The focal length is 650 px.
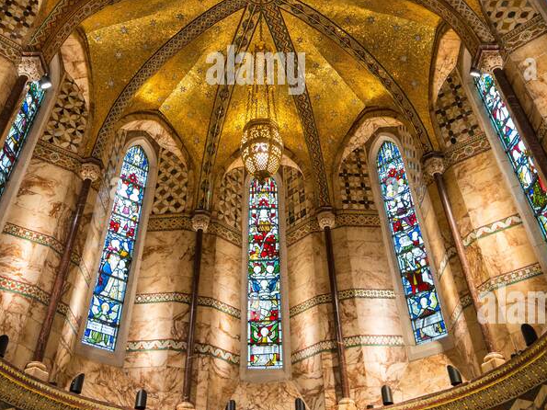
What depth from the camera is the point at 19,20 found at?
10349mm

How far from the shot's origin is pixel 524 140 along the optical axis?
9.14 metres

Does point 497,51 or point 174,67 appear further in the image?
point 174,67

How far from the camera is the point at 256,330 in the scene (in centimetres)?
1231

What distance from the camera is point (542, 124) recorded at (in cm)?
918

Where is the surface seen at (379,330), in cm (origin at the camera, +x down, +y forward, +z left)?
(210, 1163, -180)

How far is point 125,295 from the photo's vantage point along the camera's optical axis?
1158 centimetres

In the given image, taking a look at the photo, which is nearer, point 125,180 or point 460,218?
point 460,218

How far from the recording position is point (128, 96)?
12.6 m

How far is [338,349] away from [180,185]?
4783mm

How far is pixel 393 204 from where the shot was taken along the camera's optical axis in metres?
12.5

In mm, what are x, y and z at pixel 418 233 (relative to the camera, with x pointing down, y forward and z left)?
(463, 11889, -2586)

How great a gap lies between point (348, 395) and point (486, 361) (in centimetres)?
246

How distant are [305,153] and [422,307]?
4.51m

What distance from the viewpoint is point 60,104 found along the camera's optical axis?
1178 centimetres

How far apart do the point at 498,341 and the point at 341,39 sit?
6560mm

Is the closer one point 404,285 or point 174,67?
point 404,285

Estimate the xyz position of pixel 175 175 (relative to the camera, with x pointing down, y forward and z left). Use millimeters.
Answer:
(-652, 13738, 2078)

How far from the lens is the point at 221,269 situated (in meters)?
12.9

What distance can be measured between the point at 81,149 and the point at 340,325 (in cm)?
551

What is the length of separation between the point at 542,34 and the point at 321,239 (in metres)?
5.60
